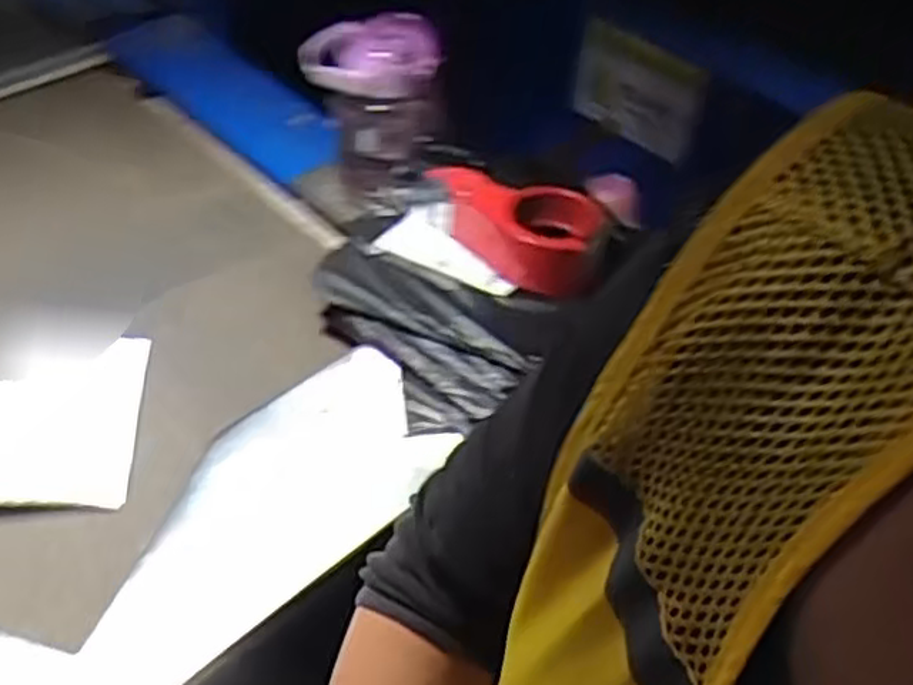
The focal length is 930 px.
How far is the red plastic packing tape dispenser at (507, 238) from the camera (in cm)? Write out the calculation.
Endpoints: (427, 176), (607, 216)
Physical span ~ 16.4 cm
Span in the image = sqrt((607 - 427)**2 + (216 - 176)**2) = 184 px
Distance from the camera = focal length * physical span / span in the image = 930 * 16.4 / 184 = 82.9 cm
